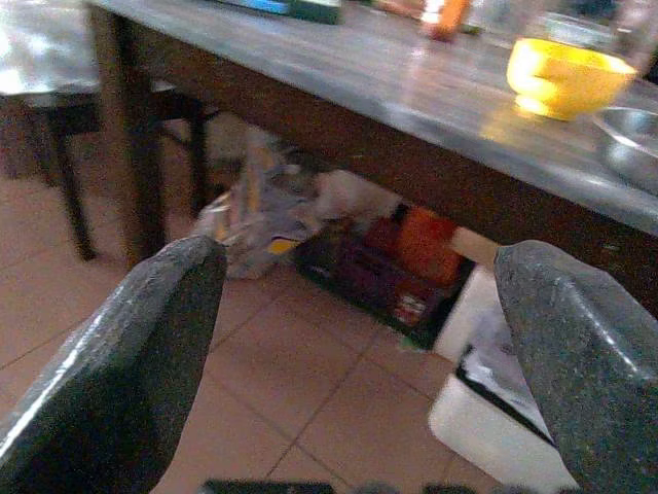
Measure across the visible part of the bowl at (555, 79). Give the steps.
Real span ≈ 9.7 cm
Opposite edges: (508, 69), (616, 94)
Span in the image = √((616 − 508)² + (94 − 69)²) = 111 px
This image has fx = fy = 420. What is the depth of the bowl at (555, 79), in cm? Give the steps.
Depth = focal length × real span ÷ span in the image = 420 × 9.7 ÷ 111 = 36.7 cm
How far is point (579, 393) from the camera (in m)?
0.07
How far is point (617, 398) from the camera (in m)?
0.06
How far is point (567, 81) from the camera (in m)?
0.37
